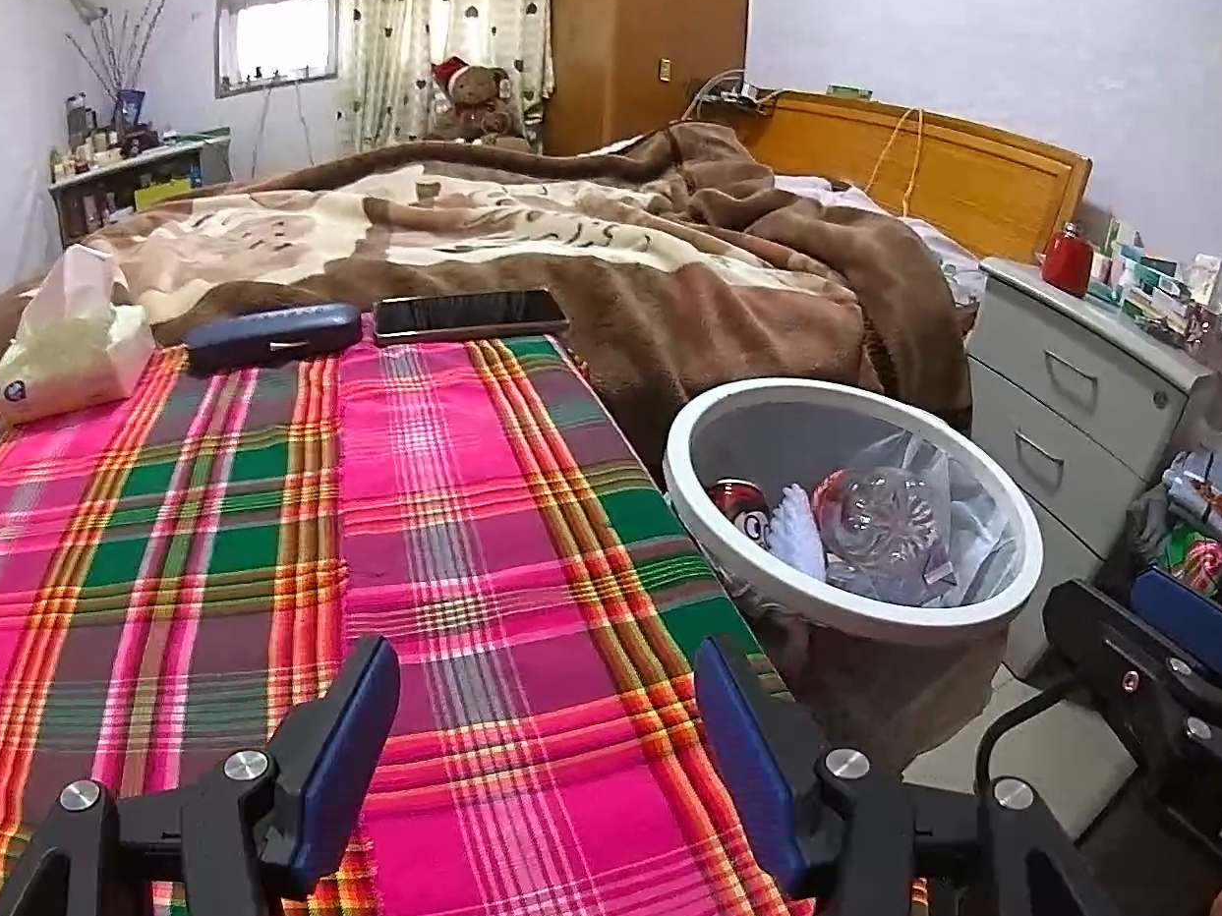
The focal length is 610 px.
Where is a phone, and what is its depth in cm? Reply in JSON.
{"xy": [490, 314], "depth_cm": 47.8}
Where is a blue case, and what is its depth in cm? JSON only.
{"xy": [271, 337], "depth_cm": 41.5}
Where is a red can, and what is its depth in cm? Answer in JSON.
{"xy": [741, 501], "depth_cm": 36.2}
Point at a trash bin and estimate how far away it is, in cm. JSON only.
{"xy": [894, 679], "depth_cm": 24.9}
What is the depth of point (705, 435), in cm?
37.2
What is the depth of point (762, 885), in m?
0.146
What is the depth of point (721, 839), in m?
0.159
